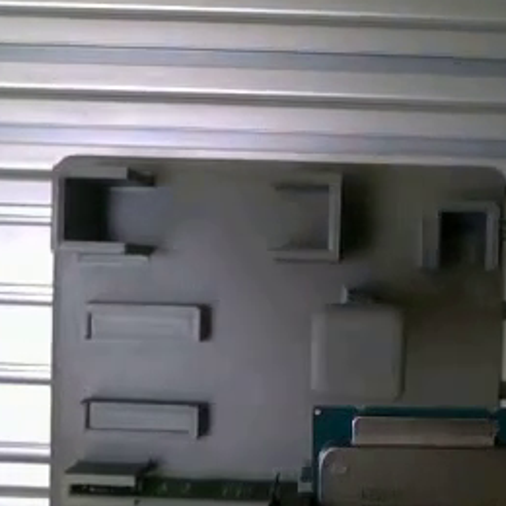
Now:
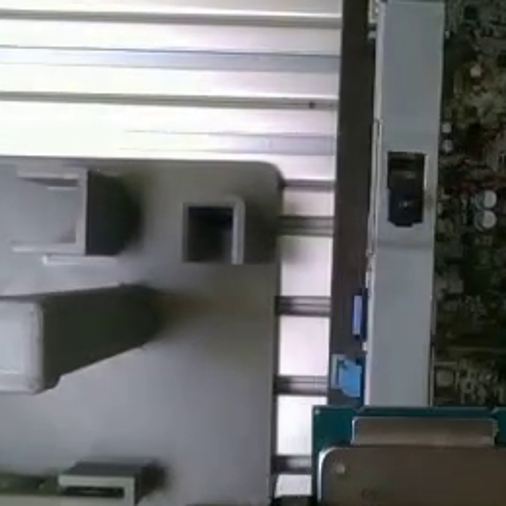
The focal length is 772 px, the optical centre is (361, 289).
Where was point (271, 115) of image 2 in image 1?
[496, 120]
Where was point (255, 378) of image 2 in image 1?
[480, 383]
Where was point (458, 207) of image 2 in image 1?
out of view
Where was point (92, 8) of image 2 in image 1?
[320, 13]
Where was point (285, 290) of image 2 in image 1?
out of view
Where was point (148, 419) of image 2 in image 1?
hidden
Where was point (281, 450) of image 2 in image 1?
hidden
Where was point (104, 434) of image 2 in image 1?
hidden
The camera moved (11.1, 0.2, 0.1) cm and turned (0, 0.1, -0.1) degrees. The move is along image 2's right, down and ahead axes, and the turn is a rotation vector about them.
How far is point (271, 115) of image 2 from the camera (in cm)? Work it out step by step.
Same point in image 1: (496, 120)
Lens distortion: small
With the camera's turn undone = (496, 120) rotated by (0, -0.1, 0.1) degrees = (495, 120)
Parallax in x = 495 − 271 = 224 px
Pixels from centre = 495 − 361 = 134 px
Depth = (focal length × move right − pixels from centre × move ahead) / parallax = (772 × 11.1 − 134 × 0.1) / 224 = (8569.2 − 13.4) / 224 = 8555.8 / 224 = 38.2 cm
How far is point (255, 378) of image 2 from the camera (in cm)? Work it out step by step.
Same point in image 1: (480, 383)
Lens distortion: small
With the camera's turn undone = (480, 383) rotated by (0, -0.1, 0.1) degrees = (478, 383)
Parallax in x = 478 − 255 = 223 px
Pixels from centre = 478 − 361 = 117 px
Depth = (focal length × move right − pixels from centre × move ahead) / parallax = (772 × 11.1 − 117 × 0.1) / 223 = (8569.2 − 11.7) / 223 = 8557.5 / 223 = 38.4 cm
